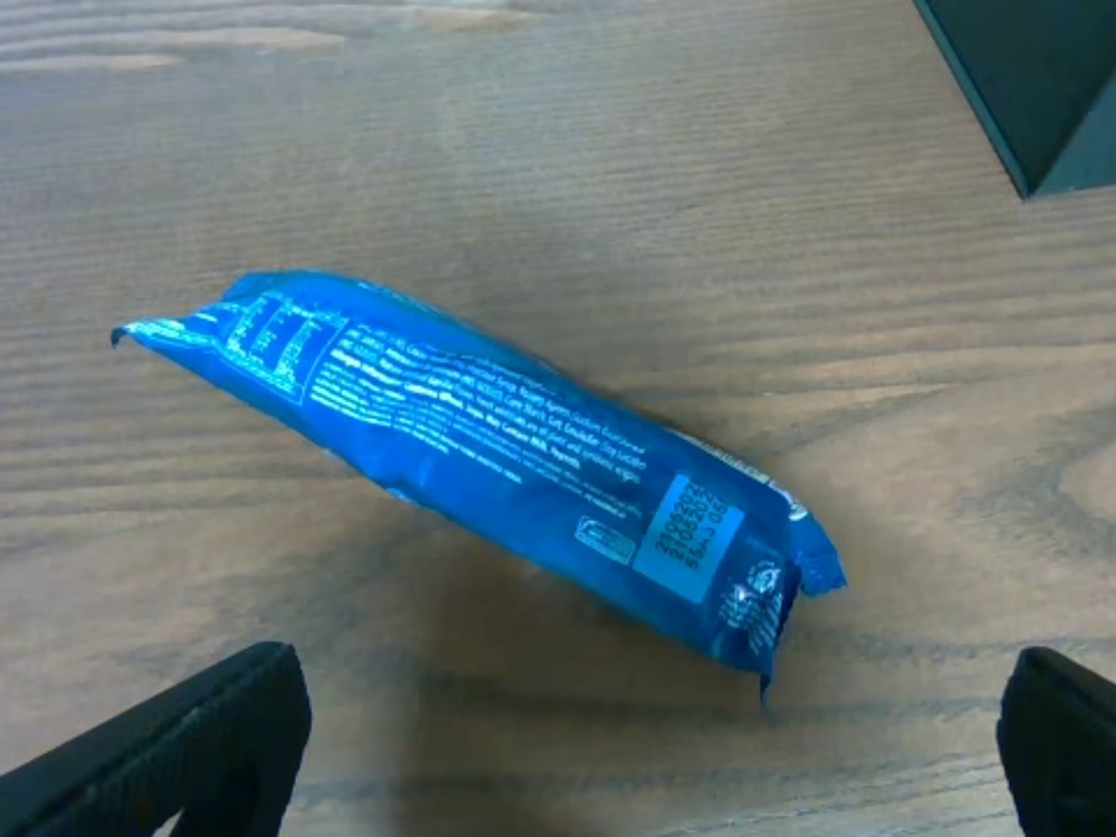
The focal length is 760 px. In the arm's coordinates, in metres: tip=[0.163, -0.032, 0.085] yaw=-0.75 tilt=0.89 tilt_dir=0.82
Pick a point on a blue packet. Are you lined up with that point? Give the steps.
Blue packet: at (628, 508)
Spot straight below the gripper: (641, 728)
Offset right in the picture ≈ -0.003 m
Offset up in the picture ≈ 0.043 m
Picture right, in the arm's axes = (cos(yaw), sin(yaw)) = (cos(-0.75), sin(-0.75)) = (0.732, -0.682)
Picture up, in the arm's axes = (-sin(yaw), cos(yaw)) = (0.682, 0.732)
Move = offset right * picture right + offset up * picture up = -0.003 * (0.732, -0.682) + 0.043 * (0.682, 0.732) = (0.027, 0.034) m
Goal = tip + move = (0.163, -0.032) + (0.027, 0.034) = (0.190, 0.002) m
Length of the move = sqrt(0.027^2 + 0.034^2) = 0.043 m
Lined up (within 0.02 m)? 0.043 >= 0.02, so no
